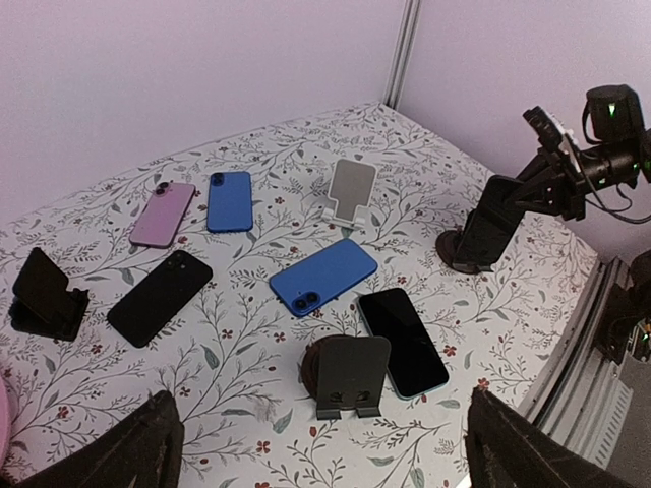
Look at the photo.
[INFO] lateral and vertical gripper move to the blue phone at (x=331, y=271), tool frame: 0.010 metres to the right, 0.155 metres down
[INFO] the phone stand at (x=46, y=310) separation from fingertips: 0.386 metres
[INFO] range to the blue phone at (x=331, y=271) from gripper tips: 0.376 metres
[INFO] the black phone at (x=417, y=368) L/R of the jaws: right
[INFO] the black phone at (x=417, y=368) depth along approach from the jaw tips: 0.215 metres
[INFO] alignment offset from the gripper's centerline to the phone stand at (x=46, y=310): 0.321 metres to the left, 0.120 metres down
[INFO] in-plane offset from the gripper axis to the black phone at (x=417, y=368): 0.110 metres to the right, 0.213 metres down
